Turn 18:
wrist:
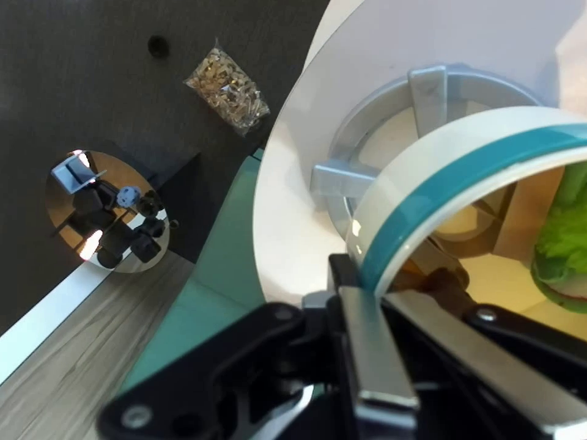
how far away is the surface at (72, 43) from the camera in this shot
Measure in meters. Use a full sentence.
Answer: In this image, the depth of the surface at (72, 43) is roughly 1.58m.
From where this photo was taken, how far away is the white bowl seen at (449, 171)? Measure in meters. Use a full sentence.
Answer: The picture puts the white bowl seen at (449, 171) at a depth of 0.13m.
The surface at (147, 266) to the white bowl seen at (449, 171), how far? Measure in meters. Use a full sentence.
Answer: The direct distance between the surface at (147, 266) and the white bowl seen at (449, 171) works out to 1.57m.
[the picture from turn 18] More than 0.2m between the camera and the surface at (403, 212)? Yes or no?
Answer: No.
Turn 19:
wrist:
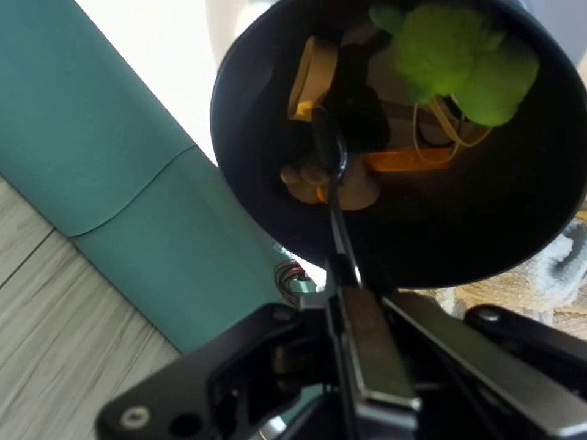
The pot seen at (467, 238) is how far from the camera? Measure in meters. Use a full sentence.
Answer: Along the camera's viewing axis, the pot seen at (467, 238) is 0.24m out.
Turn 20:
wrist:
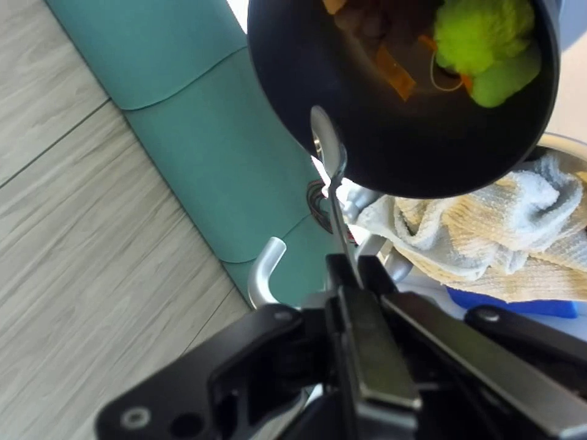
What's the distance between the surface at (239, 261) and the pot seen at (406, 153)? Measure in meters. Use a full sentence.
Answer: Going straight from the surface at (239, 261) to the pot seen at (406, 153) covers 1.65m.
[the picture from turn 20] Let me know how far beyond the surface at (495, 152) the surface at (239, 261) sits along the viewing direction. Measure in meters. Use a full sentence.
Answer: The difference in camera distance, the surface at (239, 261) minus the surface at (495, 152), is 1.65m.
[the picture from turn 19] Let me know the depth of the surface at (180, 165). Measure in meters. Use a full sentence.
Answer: The estimated depth of the surface at (180, 165) from the camera is 1.48m.
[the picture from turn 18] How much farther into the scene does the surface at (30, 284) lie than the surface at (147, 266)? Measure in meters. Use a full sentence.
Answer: Taking the surface at (147, 266) as the reference, the surface at (30, 284) is farther away by 0.73m.
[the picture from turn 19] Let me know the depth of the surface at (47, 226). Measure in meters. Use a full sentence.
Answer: The range from the camera to the surface at (47, 226) is 1.38m.
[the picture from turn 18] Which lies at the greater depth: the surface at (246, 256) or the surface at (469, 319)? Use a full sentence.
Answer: Ranking the surface at (246, 256) and the surface at (469, 319) by depth, the farther comes out as the surface at (246, 256).
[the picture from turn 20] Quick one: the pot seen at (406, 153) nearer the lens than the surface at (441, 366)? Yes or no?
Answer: No.
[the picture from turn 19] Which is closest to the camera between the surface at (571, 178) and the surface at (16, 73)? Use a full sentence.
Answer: Comparing the surface at (571, 178) and the surface at (16, 73), the smaller distance from the camera belongs to the surface at (571, 178).
